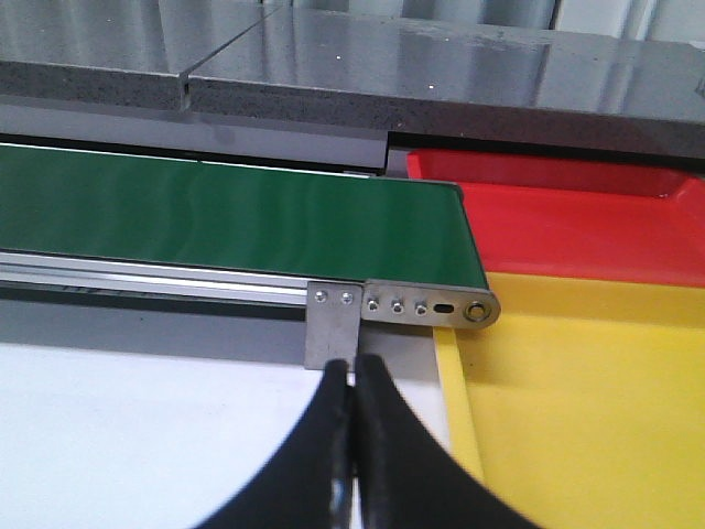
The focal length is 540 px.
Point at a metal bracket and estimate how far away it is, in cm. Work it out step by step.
Position in the image: (334, 303)
Opposite edges: (306, 324), (358, 326)
Apparent size = sqrt((358 - 306)^2 + (326 - 324)^2) = 52 px
True size ≈ 3.2 cm
Distance from the camera = focal length * true size / apparent size = 540 * 3.2 / 52 = 33.2 cm
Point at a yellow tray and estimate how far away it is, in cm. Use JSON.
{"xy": [576, 397], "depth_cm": 34.3}
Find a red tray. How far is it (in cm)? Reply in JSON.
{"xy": [546, 215], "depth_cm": 56.3}
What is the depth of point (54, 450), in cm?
28.9
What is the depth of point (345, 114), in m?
0.585
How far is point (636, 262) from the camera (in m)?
0.491
